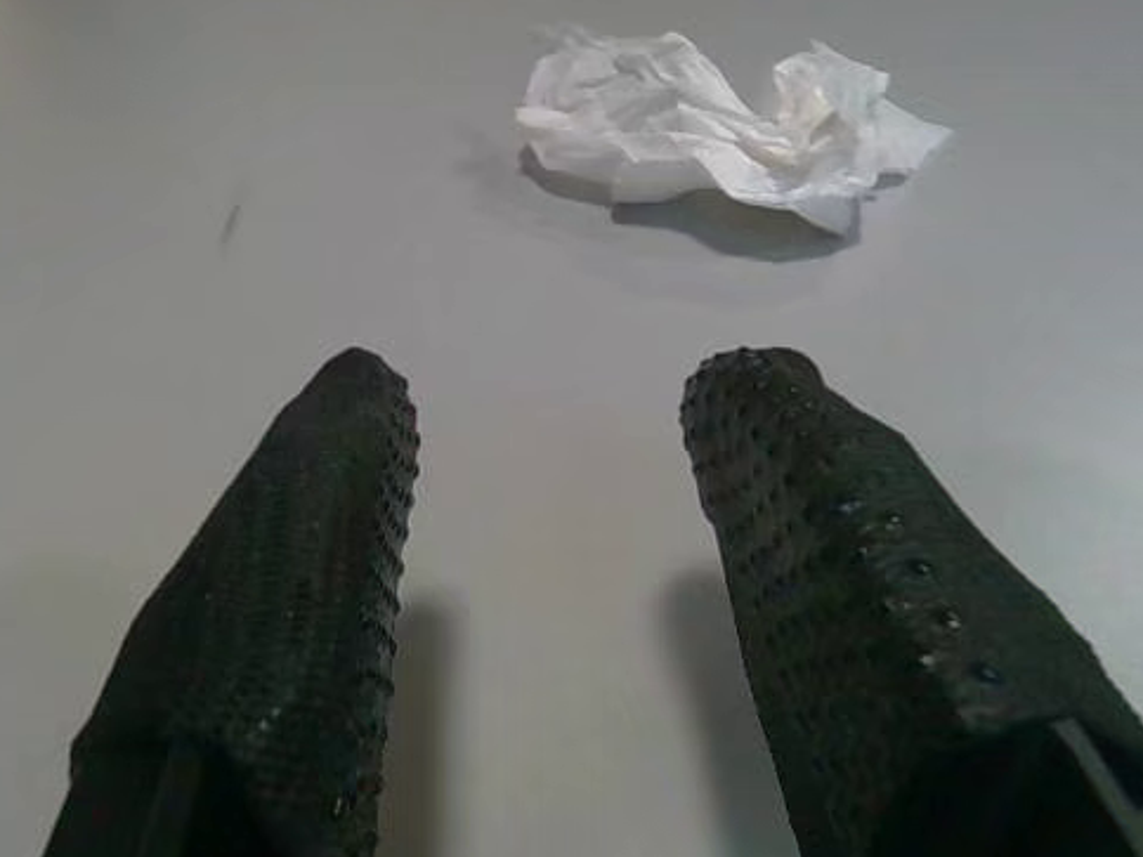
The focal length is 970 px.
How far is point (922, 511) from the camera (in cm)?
6.8
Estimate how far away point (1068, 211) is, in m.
0.201
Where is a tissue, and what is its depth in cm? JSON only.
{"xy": [716, 133], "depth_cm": 20.4}
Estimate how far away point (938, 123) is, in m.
0.234
